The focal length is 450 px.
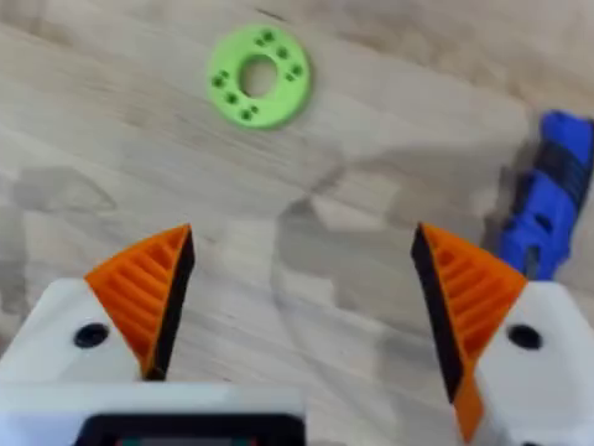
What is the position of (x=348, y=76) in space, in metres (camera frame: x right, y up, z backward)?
(0.045, 0.129, -0.395)

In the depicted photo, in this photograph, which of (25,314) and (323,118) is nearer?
(323,118)

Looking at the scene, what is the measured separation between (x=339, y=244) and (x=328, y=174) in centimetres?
6.5

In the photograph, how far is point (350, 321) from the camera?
16.44 inches

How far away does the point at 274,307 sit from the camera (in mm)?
425

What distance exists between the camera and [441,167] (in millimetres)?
393

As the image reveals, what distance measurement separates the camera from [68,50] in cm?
42.4

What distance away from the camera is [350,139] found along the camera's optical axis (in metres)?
0.400

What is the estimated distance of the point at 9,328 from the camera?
1.518 ft

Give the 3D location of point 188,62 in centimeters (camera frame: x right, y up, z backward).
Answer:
(-9.9, 14.6, -41.1)

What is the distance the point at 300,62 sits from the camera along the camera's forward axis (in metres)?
0.379

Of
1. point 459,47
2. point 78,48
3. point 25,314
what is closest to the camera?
point 459,47

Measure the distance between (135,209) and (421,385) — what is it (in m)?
0.313

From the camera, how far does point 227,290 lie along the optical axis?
1.406 ft

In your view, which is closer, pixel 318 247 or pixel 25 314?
pixel 318 247

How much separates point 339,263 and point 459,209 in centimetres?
11.5

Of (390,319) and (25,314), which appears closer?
(390,319)

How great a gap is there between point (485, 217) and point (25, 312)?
17.83 inches

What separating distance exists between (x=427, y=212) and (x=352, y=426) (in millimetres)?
213

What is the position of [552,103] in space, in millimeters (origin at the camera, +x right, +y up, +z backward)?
(214, 100, -378)

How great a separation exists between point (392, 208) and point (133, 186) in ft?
0.796

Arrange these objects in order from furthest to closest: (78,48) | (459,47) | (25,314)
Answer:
(25,314), (78,48), (459,47)

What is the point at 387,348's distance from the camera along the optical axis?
0.416m
